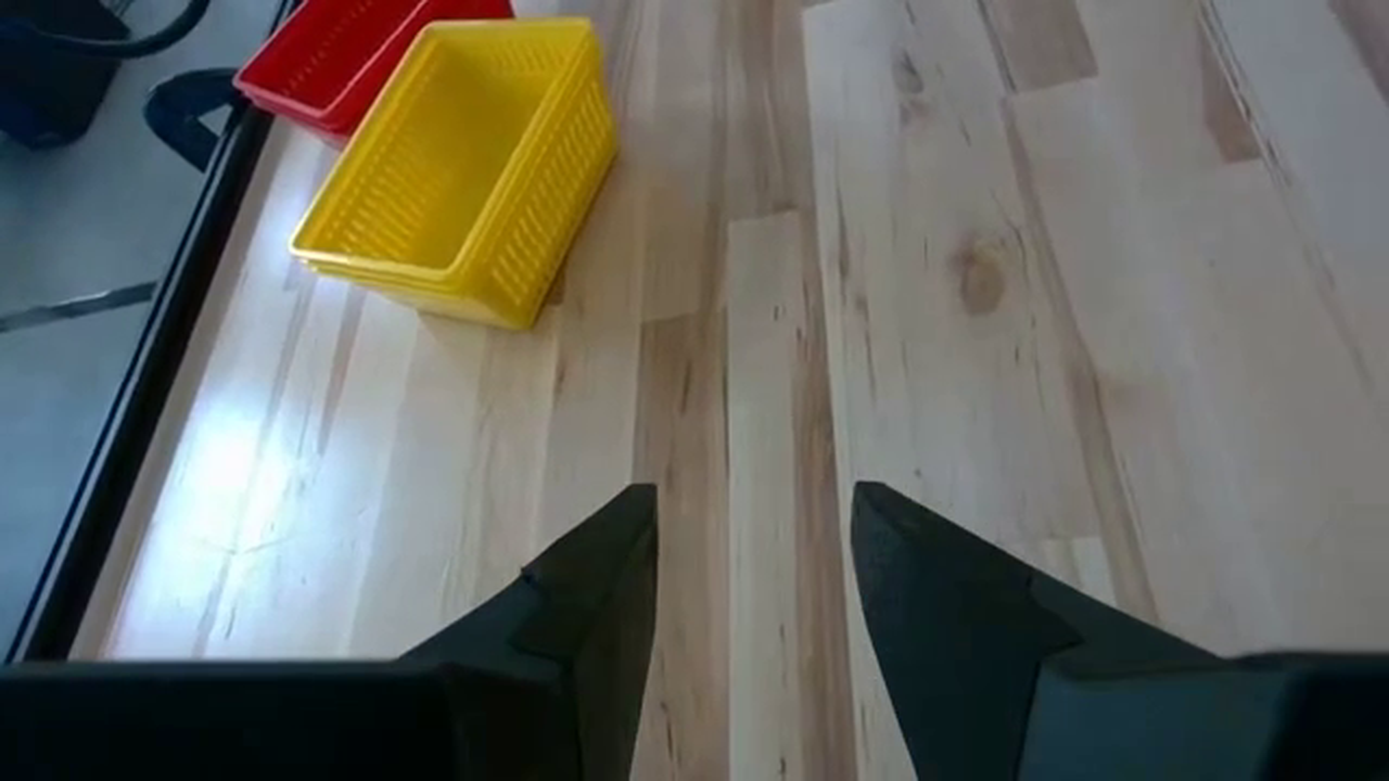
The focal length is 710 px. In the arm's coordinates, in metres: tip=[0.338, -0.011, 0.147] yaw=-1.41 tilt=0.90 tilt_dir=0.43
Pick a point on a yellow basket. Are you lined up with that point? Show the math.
Yellow basket: at (461, 187)
Going straight down, the gripper lands at: (882, 665)
Error right in the image ≈ -0.210 m
Error up in the image ≈ 0.275 m
Image right, in the arm's axes = (cos(yaw), sin(yaw)) = (cos(-1.41), sin(-1.41)) = (0.160, -0.987)
Image up, in the arm's axes = (-sin(yaw), cos(yaw)) = (0.987, 0.160)
Move = error right · image right + error up · image up = -0.210 · (0.160, -0.987) + 0.275 · (0.987, 0.160) = (0.238, 0.251) m
Target = tip + move = (0.338, -0.011) + (0.238, 0.251) = (0.576, 0.240) m
Distance to move = √(0.238² + 0.251²) = 0.346 m
Lined up (within 0.02 m)? 0.346 ≥ 0.02, so no
